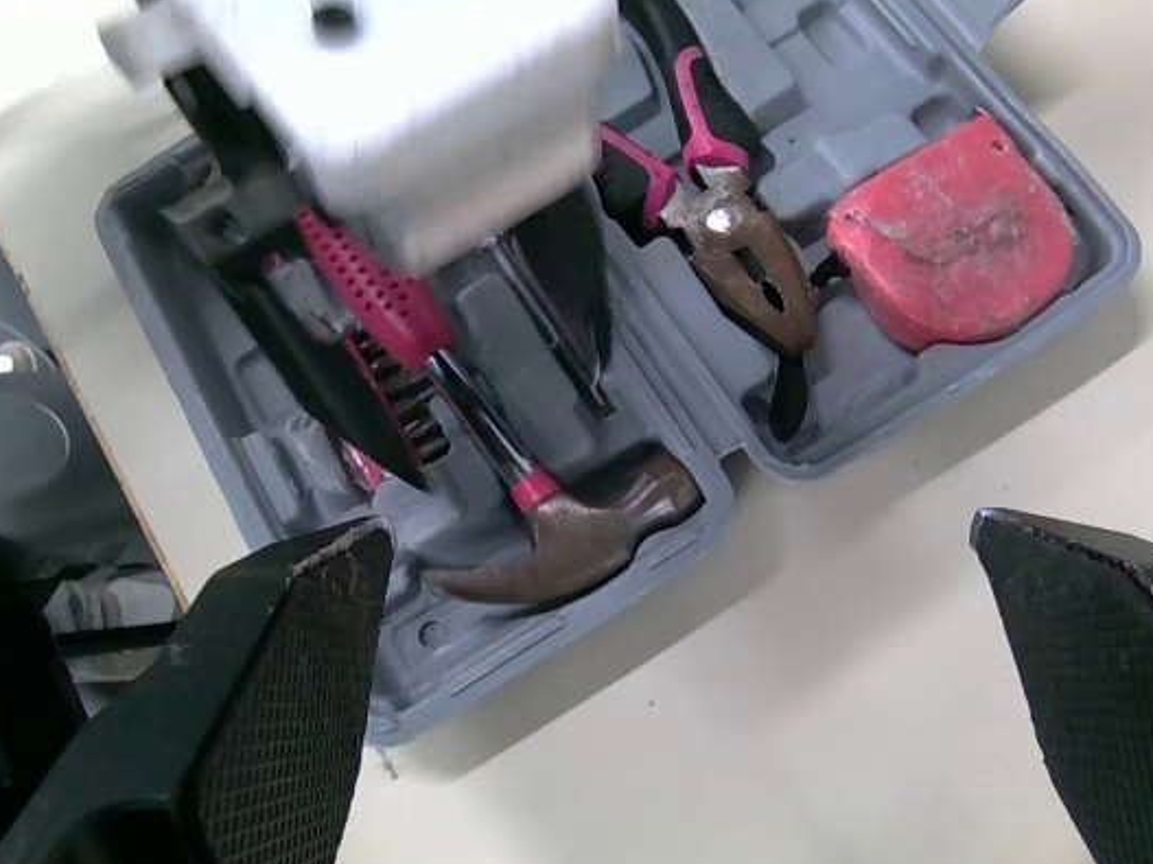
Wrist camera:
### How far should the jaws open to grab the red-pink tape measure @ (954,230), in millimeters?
Approximately 59 millimeters

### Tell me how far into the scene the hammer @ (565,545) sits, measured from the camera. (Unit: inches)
Approximately 9 inches

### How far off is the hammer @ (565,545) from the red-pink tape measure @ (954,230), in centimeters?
Approximately 14 centimeters

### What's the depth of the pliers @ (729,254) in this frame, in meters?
Approximately 0.24 meters

